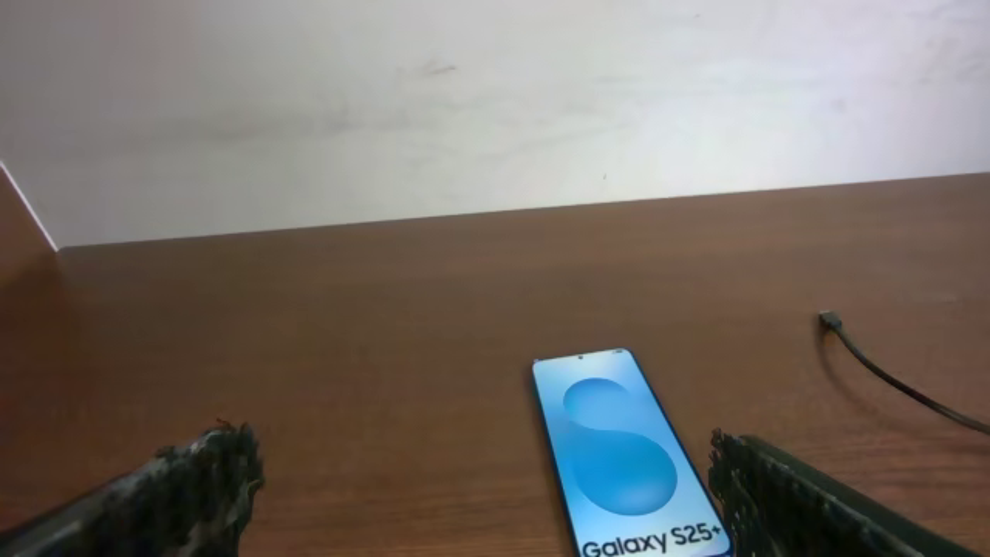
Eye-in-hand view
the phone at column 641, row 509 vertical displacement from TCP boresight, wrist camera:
15 cm down
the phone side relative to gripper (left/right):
Right
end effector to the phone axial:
11 cm
